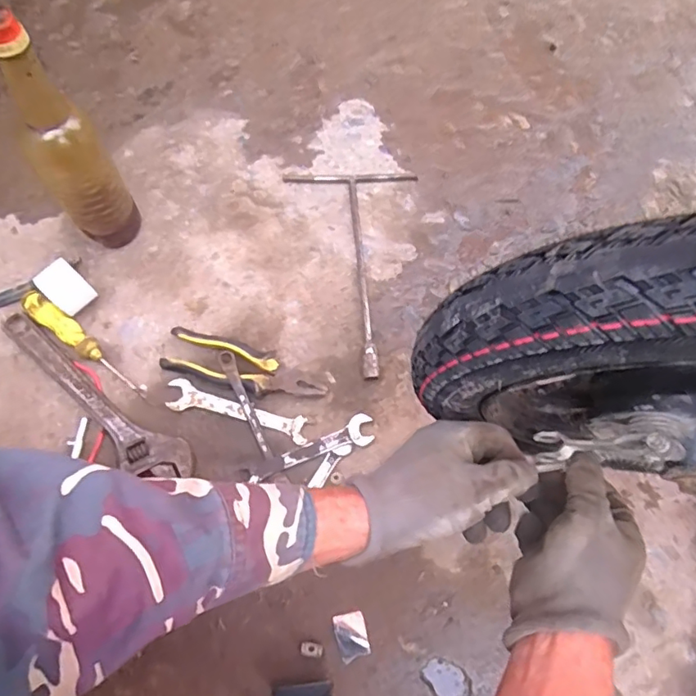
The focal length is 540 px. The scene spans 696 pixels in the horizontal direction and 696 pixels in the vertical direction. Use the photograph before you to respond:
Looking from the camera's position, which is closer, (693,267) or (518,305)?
(693,267)

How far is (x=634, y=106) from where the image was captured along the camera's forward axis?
76.8 centimetres

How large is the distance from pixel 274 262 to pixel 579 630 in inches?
20.27

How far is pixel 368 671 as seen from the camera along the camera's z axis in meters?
0.548

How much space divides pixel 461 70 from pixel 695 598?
71.8cm

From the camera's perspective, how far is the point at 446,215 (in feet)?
2.345

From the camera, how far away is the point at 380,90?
0.771 meters

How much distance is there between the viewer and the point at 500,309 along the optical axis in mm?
278

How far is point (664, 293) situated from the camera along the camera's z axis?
0.737 feet

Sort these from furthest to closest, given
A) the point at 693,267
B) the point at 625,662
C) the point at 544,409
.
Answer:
1. the point at 625,662
2. the point at 544,409
3. the point at 693,267

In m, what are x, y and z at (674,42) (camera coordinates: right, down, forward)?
(0.481, -0.451, 0.796)

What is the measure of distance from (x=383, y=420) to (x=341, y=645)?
0.778ft

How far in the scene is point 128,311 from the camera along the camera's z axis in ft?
2.163

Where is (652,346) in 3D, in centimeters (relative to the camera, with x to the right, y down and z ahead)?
(13.5, -0.1, 24.0)

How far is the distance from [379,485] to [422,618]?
0.926 feet

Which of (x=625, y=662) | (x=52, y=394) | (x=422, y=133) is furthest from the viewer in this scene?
(x=422, y=133)

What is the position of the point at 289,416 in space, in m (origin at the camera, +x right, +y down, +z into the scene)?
(-0.068, 0.080, 0.630)

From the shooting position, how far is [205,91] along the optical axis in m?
0.748

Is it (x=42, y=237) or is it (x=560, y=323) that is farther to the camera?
(x=42, y=237)

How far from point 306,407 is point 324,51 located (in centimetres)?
51.8

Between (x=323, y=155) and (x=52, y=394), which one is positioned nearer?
(x=52, y=394)

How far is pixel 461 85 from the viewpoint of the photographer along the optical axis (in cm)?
76.1

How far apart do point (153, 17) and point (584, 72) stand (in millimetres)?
628
